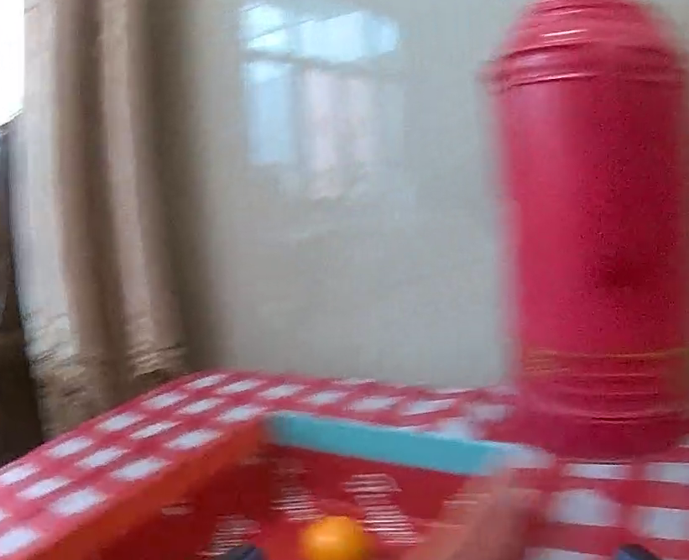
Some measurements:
Q: Does point (664,358) or point (432,250) sit farther from the camera? Answer in a sentence.
A: It's point (432,250).
Q: Does point (357,64) or point (666,51) sit farther from the camera? Answer in a sentence.
A: It's point (357,64).
Q: How far away from the viewer does point (597,198) sit? No need to be exact. Tell me briefly.
A: Somewhere near 360 mm.
